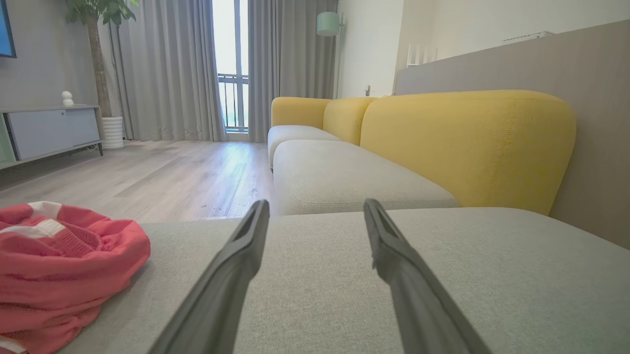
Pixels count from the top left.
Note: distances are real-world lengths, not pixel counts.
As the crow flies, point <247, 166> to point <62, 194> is 1.30m.
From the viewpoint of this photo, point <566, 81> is 0.76m away.
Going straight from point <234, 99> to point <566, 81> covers 3.68m.
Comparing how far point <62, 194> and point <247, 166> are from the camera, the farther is point <247, 166>.
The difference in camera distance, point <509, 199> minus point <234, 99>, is -2.90m.
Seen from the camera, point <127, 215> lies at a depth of 1.24m.
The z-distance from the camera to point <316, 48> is 3.46m.
